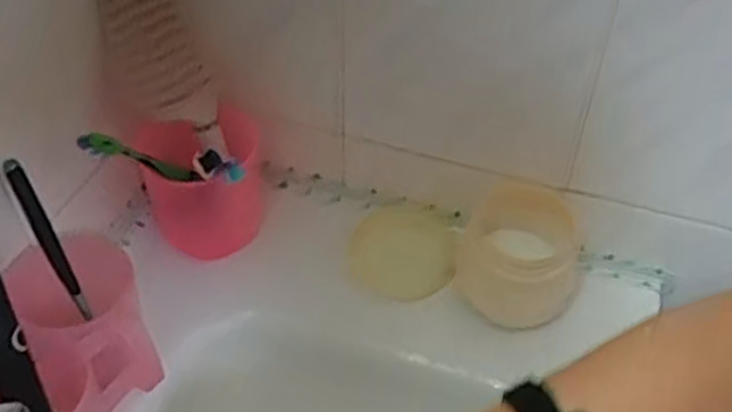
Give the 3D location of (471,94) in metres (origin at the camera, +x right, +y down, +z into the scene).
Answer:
(0.083, -0.088, 0.598)

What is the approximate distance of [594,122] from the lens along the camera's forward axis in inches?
22.50

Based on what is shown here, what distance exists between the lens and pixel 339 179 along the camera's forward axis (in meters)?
0.715

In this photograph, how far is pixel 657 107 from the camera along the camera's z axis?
54.9 centimetres

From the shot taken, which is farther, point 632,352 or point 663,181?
point 663,181

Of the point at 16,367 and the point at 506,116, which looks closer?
the point at 16,367

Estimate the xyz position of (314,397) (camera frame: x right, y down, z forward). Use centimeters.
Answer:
(-4.3, 16.2, 65.3)

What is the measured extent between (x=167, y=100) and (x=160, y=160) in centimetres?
6.0

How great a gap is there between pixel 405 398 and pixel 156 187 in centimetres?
27.9

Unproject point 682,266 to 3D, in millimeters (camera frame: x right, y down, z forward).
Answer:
(270, 51, 643)

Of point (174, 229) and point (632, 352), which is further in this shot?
point (174, 229)

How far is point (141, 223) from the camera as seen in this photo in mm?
698

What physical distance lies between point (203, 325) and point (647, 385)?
0.394m

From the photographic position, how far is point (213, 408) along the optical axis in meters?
0.665

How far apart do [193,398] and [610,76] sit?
1.414ft

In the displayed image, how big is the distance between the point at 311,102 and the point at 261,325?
197 millimetres

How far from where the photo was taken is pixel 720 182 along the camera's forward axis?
575 mm

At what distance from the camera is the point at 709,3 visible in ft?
1.604

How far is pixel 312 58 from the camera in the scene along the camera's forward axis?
643 millimetres

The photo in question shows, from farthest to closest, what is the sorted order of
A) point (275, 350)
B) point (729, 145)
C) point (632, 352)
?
point (275, 350) → point (729, 145) → point (632, 352)

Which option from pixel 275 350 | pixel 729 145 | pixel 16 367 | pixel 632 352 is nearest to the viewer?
pixel 632 352

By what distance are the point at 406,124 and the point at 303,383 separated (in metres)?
0.236

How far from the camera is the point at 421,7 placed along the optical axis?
56.2cm
